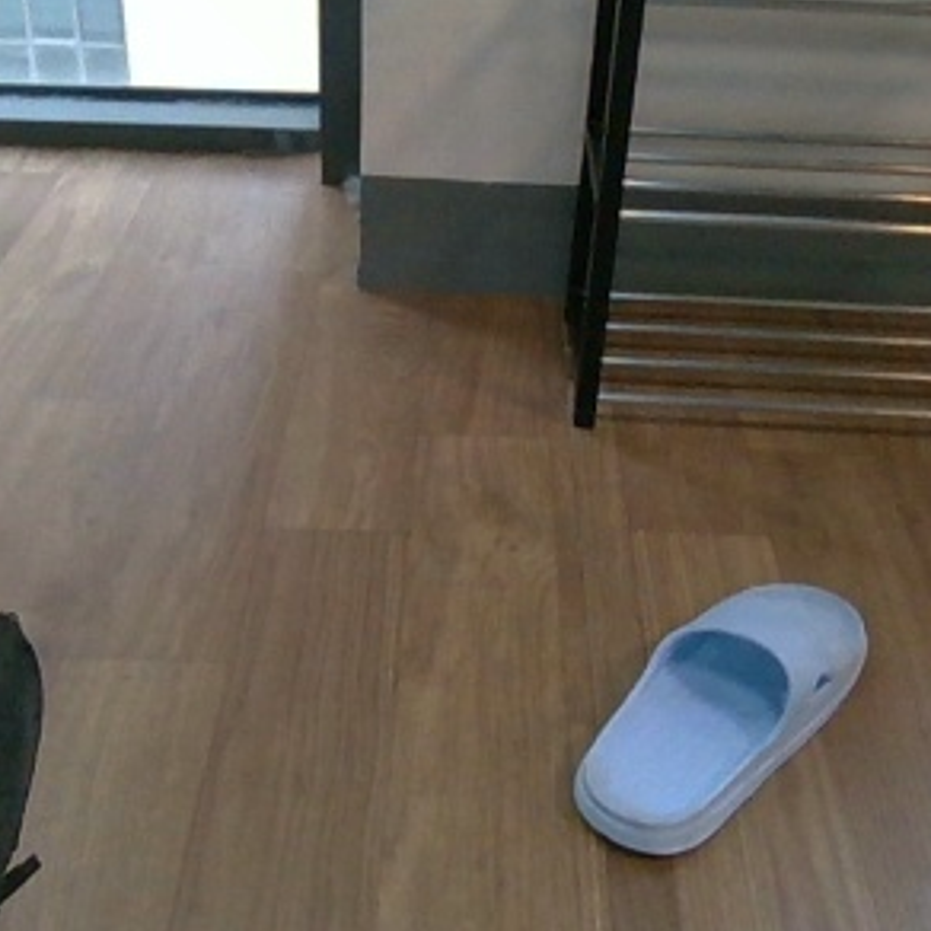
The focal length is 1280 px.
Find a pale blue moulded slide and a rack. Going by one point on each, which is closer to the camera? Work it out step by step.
Pale blue moulded slide: pixel (744, 680), depth ≈ 74.9 cm
Rack: pixel (725, 358), depth ≈ 112.4 cm
Depths: 74.9 < 112.4
Answer: pale blue moulded slide
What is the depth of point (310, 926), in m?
0.654
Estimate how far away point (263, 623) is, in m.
0.833
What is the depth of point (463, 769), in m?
0.738
